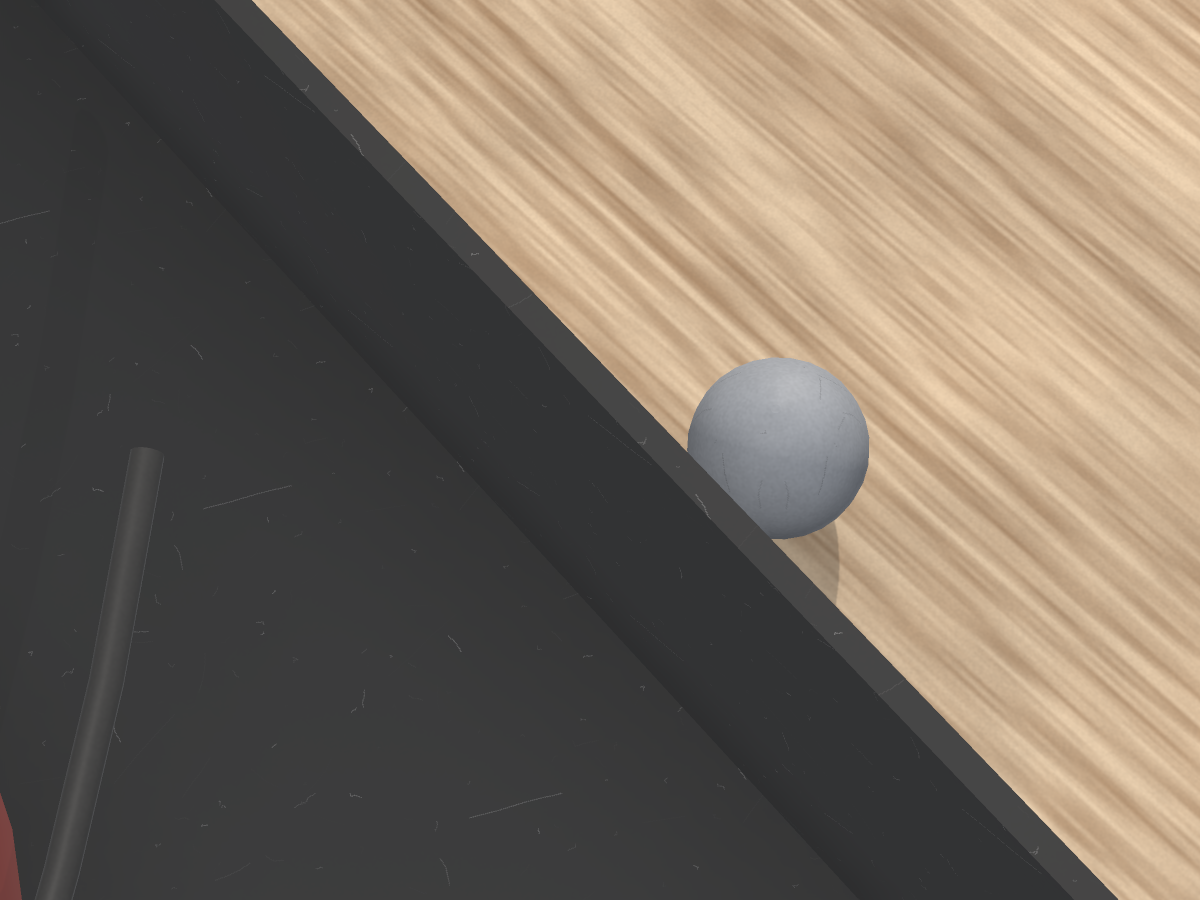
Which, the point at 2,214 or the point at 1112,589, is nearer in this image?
the point at 1112,589

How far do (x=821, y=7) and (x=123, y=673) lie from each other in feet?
0.68

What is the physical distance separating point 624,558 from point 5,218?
17.5cm

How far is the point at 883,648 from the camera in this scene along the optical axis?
525 millimetres

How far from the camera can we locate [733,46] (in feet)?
1.91

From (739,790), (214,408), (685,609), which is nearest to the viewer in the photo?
(685,609)

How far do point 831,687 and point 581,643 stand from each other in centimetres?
11.9

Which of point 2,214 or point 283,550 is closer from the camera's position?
point 283,550

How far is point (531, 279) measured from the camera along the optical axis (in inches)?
22.21

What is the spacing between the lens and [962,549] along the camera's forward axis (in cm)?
53.2

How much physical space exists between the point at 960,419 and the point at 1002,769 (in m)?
0.07

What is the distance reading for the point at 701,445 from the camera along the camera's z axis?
1.695ft

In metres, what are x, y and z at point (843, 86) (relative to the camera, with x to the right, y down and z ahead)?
(0.050, -0.075, 0.577)

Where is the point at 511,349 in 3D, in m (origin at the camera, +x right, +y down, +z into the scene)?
(-0.014, -0.016, 0.443)

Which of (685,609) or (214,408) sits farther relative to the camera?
(214,408)

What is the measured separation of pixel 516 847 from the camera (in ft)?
1.68

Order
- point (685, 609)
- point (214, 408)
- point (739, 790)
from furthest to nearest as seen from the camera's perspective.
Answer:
point (214, 408) → point (739, 790) → point (685, 609)

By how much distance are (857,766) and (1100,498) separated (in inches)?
4.75

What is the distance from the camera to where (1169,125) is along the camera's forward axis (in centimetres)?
56.7

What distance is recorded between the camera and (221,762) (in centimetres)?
52.3

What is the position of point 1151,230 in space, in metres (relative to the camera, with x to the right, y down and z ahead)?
(0.110, -0.044, 0.557)

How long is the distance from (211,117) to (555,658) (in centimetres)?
12.0

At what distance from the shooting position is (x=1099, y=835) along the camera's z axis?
0.51 metres
